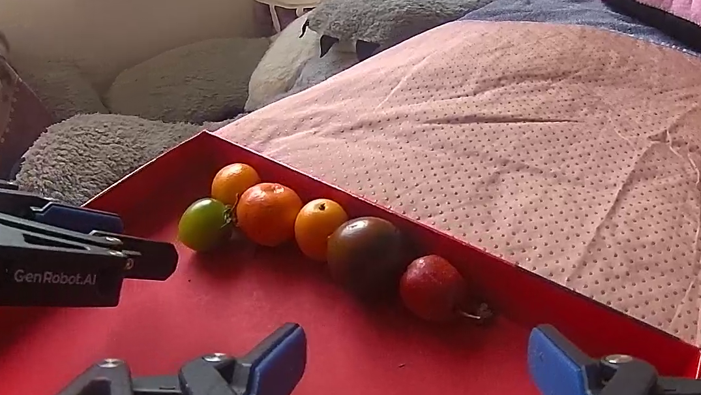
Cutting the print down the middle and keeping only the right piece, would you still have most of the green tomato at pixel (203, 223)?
no
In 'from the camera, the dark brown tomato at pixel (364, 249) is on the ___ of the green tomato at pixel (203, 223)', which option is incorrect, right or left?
left
